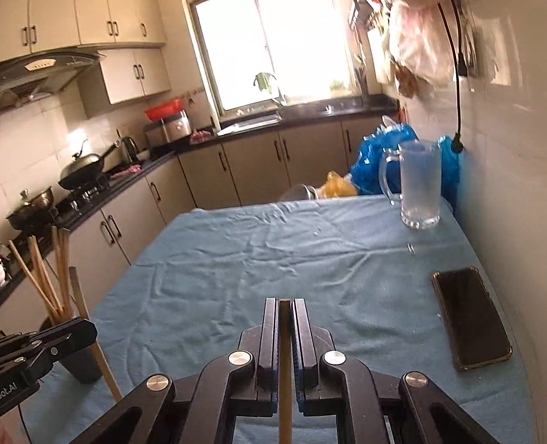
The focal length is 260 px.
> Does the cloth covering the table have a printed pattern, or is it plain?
It is plain, with some wrinkles and creases.
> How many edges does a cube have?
A cube has twelve edges.
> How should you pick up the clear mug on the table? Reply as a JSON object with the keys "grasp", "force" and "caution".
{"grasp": "close on the handle or around the body", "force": "gentle but firm", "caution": "keep it upright and avoid knocking it, as it may be breakable"}
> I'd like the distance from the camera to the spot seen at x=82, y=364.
approx. 0.268 m
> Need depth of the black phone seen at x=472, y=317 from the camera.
approx. 0.245 m
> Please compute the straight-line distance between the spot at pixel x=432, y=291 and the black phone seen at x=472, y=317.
approx. 0.075 m
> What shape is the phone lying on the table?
It is a flat rectangle with rounded corners.
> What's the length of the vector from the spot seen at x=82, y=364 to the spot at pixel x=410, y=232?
approx. 0.594 m
